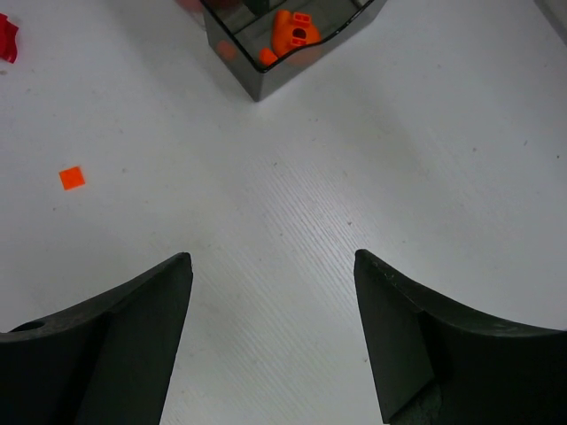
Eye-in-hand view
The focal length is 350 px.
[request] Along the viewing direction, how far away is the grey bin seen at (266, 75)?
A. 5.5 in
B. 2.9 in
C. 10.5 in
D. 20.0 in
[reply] C. 10.5 in
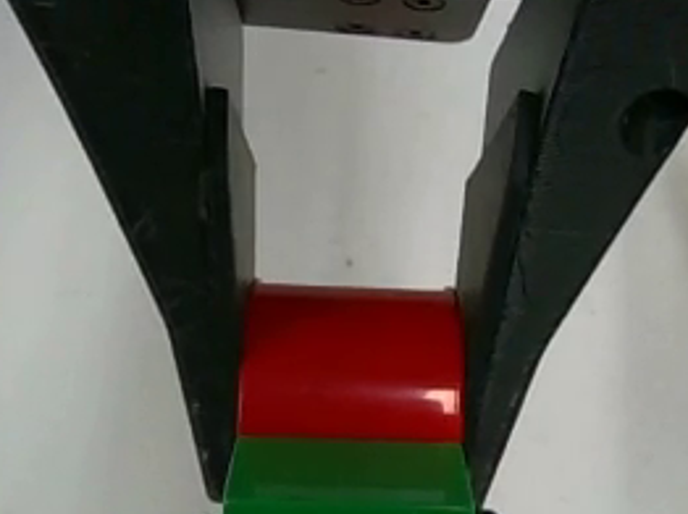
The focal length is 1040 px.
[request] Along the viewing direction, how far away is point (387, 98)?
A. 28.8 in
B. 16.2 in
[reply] B. 16.2 in
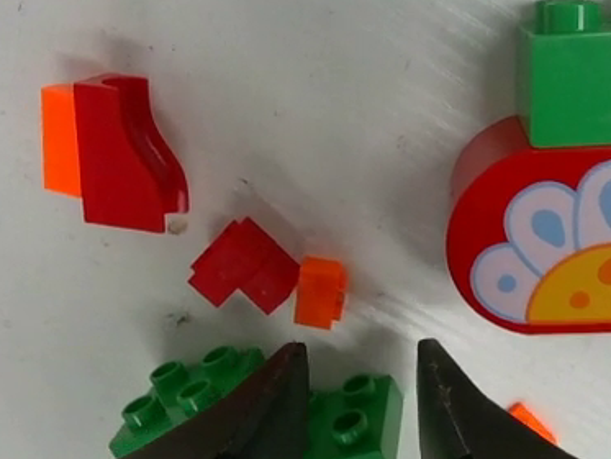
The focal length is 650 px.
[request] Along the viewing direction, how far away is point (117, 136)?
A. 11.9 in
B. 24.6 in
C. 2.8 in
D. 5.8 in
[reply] D. 5.8 in
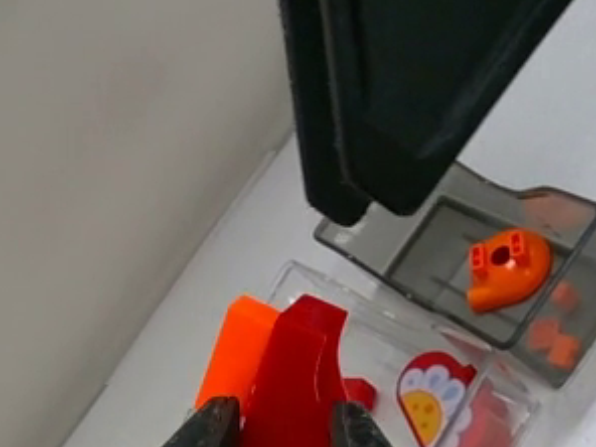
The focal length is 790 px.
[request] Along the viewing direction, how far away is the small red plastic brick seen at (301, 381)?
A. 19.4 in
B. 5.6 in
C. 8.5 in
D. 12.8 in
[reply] B. 5.6 in
